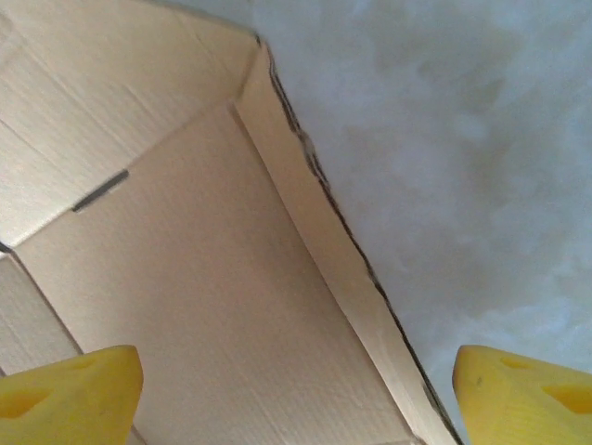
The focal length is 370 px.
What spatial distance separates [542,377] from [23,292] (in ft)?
0.773

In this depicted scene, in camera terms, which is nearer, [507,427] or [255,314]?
[507,427]

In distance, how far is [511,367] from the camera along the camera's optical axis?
2.99 inches

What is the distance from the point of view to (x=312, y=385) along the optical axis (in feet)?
0.640

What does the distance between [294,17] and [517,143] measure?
122mm

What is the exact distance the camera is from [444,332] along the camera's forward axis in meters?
0.188

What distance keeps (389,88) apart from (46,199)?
18.1cm

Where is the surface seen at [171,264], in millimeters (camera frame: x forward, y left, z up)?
(189, 65, -22)

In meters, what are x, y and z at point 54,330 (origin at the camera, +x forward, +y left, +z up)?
(0.200, 0.134, -0.060)

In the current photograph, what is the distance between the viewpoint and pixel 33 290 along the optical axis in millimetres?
198

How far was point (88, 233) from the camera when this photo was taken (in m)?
0.191

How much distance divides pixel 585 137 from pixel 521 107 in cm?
3.4

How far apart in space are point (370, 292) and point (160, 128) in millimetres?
134

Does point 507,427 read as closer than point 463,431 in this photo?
Yes

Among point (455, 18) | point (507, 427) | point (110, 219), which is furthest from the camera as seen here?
point (110, 219)

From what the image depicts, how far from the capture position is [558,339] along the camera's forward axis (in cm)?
18.6

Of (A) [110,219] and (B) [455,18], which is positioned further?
(A) [110,219]

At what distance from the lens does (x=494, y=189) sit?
0.177 metres

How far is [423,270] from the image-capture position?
18.5 centimetres

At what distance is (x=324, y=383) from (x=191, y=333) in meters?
0.076

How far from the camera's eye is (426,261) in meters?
0.184

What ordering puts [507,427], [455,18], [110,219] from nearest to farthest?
[507,427] < [455,18] < [110,219]

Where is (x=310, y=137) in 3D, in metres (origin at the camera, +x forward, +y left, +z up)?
(0.179, -0.007, 0.042)
